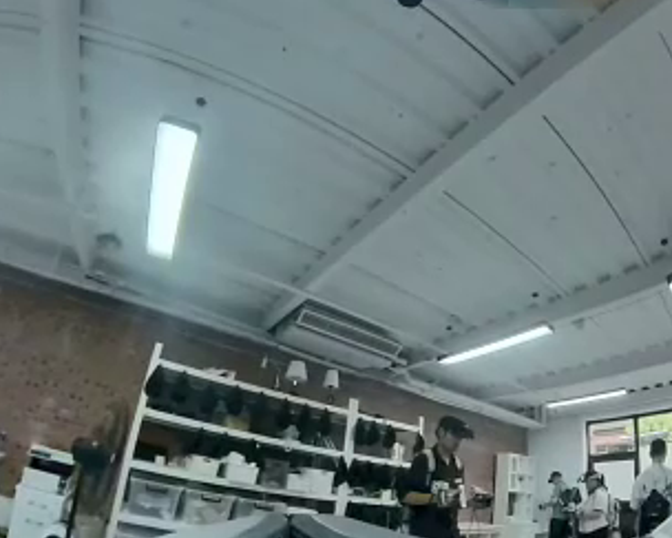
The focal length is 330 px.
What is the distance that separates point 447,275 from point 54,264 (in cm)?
383.5

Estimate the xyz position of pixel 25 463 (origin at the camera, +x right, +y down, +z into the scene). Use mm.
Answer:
(-2739, 1579, 1844)

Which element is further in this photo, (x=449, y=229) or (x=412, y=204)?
(x=449, y=229)

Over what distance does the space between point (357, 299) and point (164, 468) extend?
2.40m

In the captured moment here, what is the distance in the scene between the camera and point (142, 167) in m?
2.15

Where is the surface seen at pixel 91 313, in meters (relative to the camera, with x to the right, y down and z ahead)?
(-2.462, 0.343, 2.847)

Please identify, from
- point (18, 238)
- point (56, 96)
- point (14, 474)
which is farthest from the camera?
point (18, 238)

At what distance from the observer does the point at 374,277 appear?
10.194 feet

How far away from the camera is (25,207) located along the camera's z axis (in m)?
2.40

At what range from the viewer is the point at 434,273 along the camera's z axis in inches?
115.30

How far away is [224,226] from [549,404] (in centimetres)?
580.0

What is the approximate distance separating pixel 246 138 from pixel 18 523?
324.0 cm

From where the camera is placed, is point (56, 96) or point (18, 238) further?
point (18, 238)

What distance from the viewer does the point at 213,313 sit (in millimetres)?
3519

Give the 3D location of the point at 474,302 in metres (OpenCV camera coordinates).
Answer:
(1.351, 0.286, 3.221)

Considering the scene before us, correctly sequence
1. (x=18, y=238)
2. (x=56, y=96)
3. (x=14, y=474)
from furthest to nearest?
(x=18, y=238)
(x=14, y=474)
(x=56, y=96)

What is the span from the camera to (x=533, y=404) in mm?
5251

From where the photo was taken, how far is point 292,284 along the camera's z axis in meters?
3.23

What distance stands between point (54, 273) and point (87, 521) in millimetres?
2423

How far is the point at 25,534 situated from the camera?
131.7cm

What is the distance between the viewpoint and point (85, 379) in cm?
251.3

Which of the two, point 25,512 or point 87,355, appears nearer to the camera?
point 25,512

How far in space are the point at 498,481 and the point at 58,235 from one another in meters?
7.23
